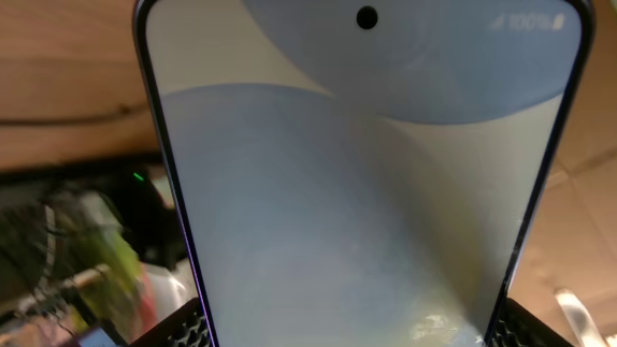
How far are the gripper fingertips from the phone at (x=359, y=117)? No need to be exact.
6 cm
